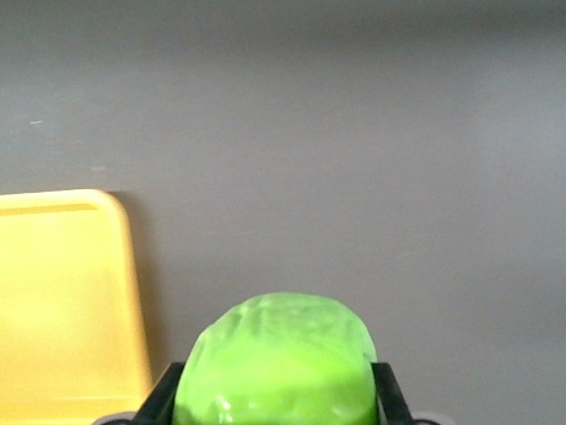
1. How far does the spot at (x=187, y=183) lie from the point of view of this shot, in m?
I'd estimate 0.496 m.
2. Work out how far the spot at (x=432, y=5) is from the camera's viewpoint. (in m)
0.448 m or so.
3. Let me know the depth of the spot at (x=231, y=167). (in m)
0.490 m or so.
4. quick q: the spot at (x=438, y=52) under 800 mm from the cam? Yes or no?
Yes.
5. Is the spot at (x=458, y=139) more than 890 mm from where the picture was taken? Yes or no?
No.
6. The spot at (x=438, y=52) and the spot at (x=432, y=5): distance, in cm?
It's about 4.3 cm.
